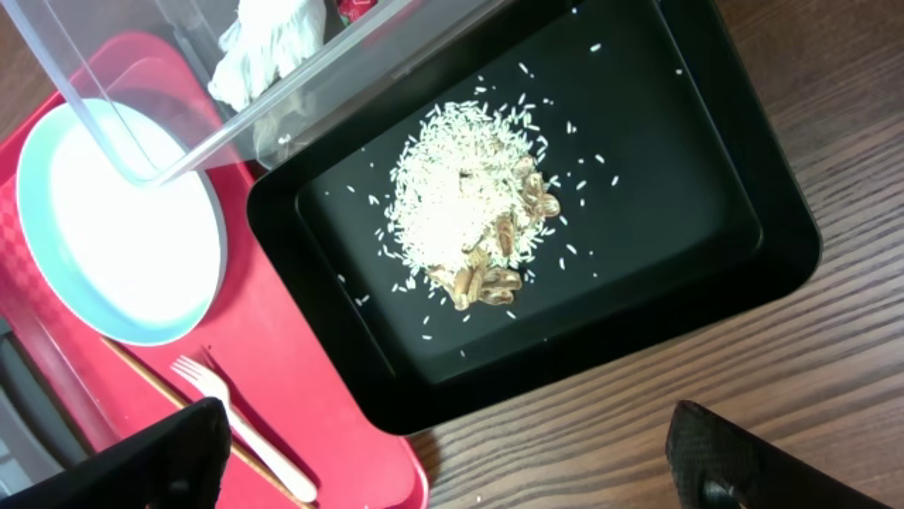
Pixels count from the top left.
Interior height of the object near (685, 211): 1.3 in
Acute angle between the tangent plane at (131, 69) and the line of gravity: 3 deg
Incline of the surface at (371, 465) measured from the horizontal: 1 deg
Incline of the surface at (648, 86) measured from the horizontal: 1 deg
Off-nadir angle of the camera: 20 deg
